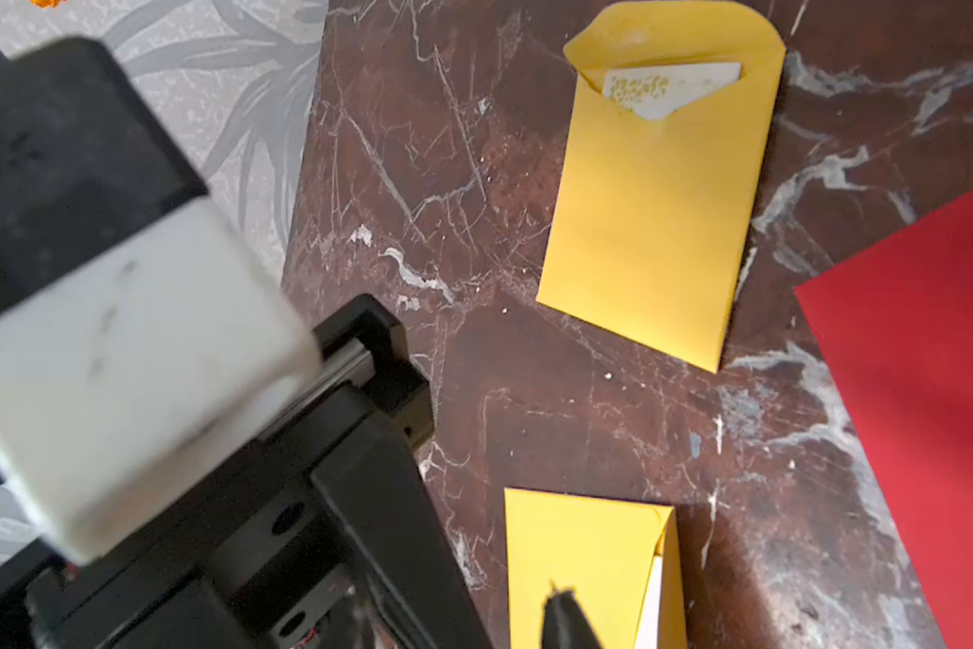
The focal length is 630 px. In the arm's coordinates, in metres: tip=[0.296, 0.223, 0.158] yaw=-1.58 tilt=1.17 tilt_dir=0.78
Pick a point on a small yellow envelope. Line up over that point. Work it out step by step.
Small yellow envelope: pixel (656, 182)
Where the gripper would land: (939, 540)
Error right in the picture ≈ -0.083 m
Error up in the picture ≈ 0.120 m
Picture right, in the arm's axes = (cos(yaw), sin(yaw)) = (cos(-1.58), sin(-1.58)) = (-0.009, -1.000)
Picture up, in the arm's axes = (-sin(yaw), cos(yaw)) = (1.000, -0.009)
Move = error right · picture right + error up · picture up = -0.083 · (-0.009, -1.000) + 0.120 · (1.000, -0.009) = (0.121, 0.082) m
Target = tip + move = (0.296, 0.223) + (0.121, 0.082) = (0.417, 0.305) m
Distance to move = √(0.121² + 0.082²) = 0.146 m
Lined up already (within 0.02 m)? 0.146 ≥ 0.02, so no
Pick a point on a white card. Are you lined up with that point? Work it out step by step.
White card: pixel (656, 88)
Where the gripper would land: (939, 540)
Error right in the picture ≈ -0.076 m
Error up in the picture ≈ 0.157 m
Picture right, in the arm's axes = (cos(yaw), sin(yaw)) = (cos(-1.58), sin(-1.58)) = (-0.009, -1.000)
Picture up, in the arm's axes = (-sin(yaw), cos(yaw)) = (1.000, -0.009)
Move = error right · picture right + error up · picture up = -0.076 · (-0.009, -1.000) + 0.157 · (1.000, -0.009) = (0.158, 0.075) m
Target = tip + move = (0.296, 0.223) + (0.158, 0.075) = (0.454, 0.298) m
Distance to move = √(0.158² + 0.075²) = 0.175 m
Lined up (within 0.02 m)? 0.175 ≥ 0.02, so no
